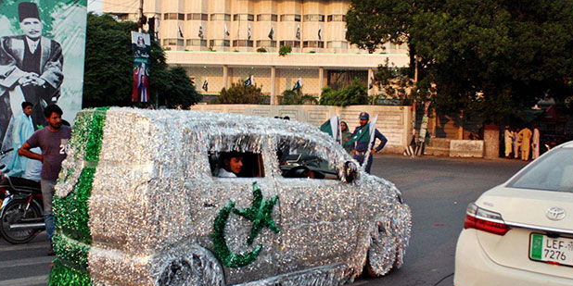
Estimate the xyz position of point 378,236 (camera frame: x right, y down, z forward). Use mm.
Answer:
(1009, 1024, 7074)

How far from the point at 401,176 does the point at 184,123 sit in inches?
661

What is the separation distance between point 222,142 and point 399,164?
73.5ft

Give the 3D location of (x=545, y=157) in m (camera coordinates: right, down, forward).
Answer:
(2.16, 0.12, 5.32)

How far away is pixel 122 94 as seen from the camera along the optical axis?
91.9 feet

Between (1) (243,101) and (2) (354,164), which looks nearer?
(2) (354,164)

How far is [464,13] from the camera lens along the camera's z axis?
29.0 metres

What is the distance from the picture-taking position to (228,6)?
7351cm

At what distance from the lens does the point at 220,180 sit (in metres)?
5.58

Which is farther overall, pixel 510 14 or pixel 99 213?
pixel 510 14

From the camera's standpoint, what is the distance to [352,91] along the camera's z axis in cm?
4050

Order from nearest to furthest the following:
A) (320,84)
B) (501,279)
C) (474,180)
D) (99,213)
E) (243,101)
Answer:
(501,279), (99,213), (474,180), (243,101), (320,84)

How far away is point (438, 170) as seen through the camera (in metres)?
24.2

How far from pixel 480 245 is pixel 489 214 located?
0.78 feet

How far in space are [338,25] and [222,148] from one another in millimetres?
68277

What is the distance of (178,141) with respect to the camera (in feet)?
17.5

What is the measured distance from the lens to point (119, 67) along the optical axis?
27.5 metres

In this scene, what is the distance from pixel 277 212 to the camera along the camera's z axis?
233 inches

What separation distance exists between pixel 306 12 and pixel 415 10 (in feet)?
141

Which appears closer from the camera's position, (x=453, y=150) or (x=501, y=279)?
(x=501, y=279)

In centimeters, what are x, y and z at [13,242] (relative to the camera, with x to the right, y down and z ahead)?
(-378, 139, 922)

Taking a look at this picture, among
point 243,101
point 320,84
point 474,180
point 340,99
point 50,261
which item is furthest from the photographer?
point 320,84

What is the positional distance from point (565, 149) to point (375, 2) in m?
27.0
